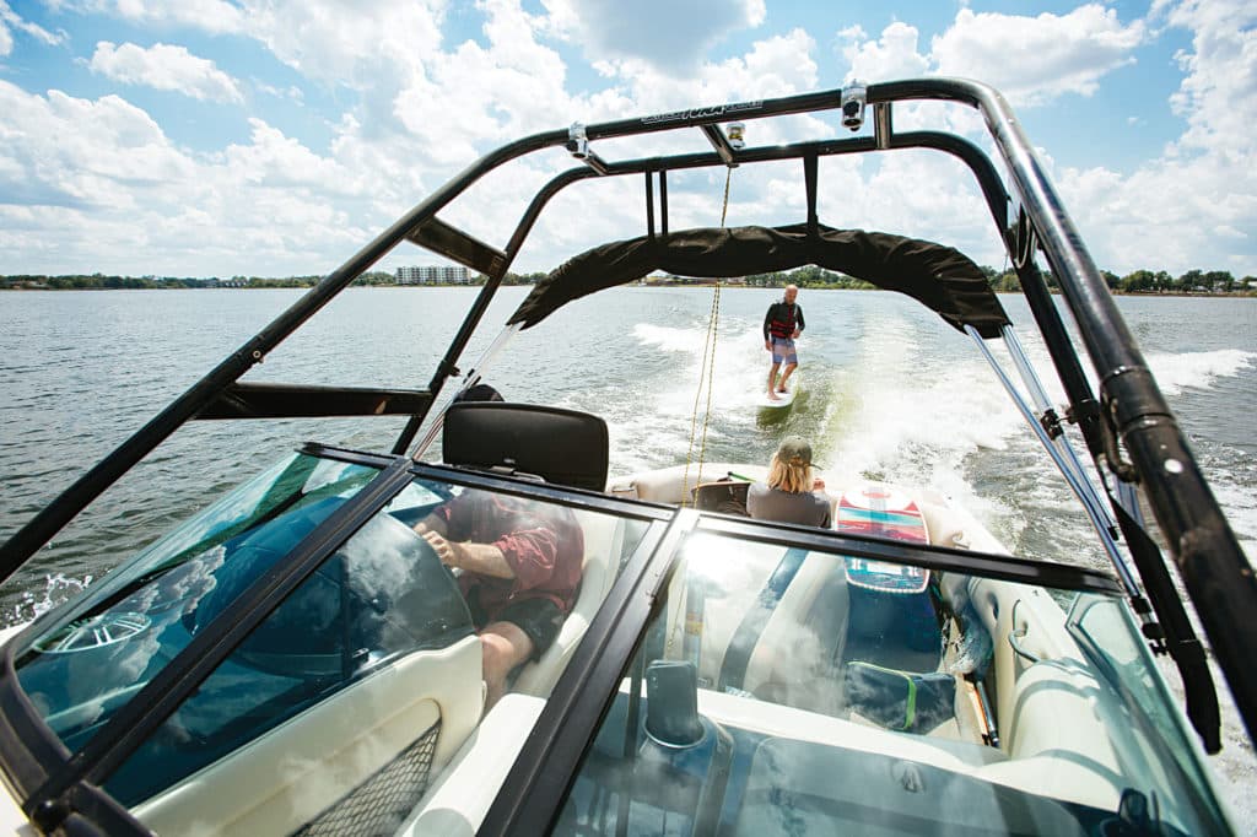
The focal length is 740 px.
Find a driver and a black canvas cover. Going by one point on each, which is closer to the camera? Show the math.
Driver: pixel (508, 573), depth ≈ 211.4 cm
Black canvas cover: pixel (781, 250), depth ≈ 312.0 cm
Compare the depths: 211.4 < 312.0
Answer: driver
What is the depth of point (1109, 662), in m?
1.67
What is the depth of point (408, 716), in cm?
186.6
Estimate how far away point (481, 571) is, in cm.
212.3
